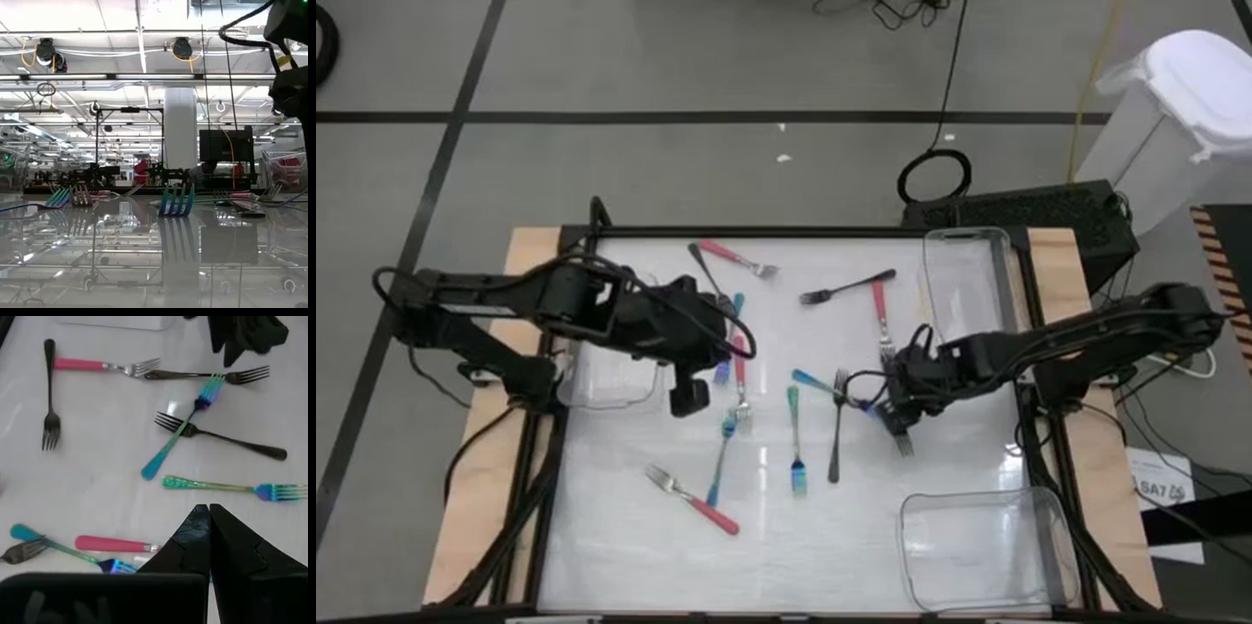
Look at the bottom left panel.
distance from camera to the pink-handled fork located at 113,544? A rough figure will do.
About 38 cm.
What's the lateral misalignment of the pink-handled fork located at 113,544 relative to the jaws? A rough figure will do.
Left: 10 cm.
